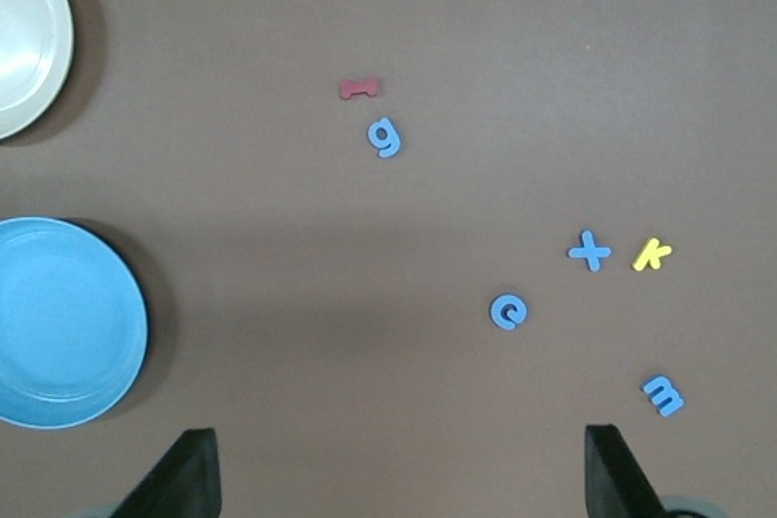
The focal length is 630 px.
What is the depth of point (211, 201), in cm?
57.6
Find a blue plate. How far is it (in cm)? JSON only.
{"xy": [39, 304], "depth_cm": 58.2}
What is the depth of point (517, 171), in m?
0.56
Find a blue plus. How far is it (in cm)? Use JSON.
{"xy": [589, 251], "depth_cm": 56.8}
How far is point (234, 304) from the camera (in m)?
0.59
